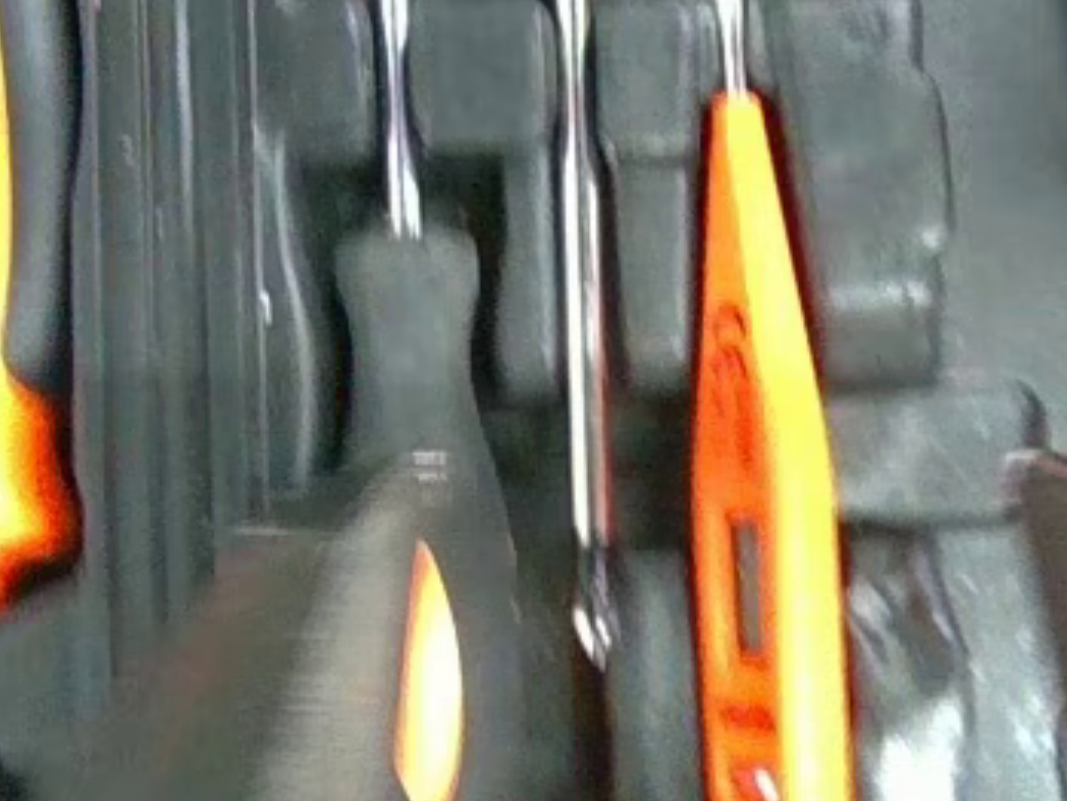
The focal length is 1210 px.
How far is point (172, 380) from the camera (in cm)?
14.0
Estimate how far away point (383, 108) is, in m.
0.150
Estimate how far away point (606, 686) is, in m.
0.148
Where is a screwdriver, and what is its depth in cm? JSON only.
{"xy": [408, 276], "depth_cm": 14.7}
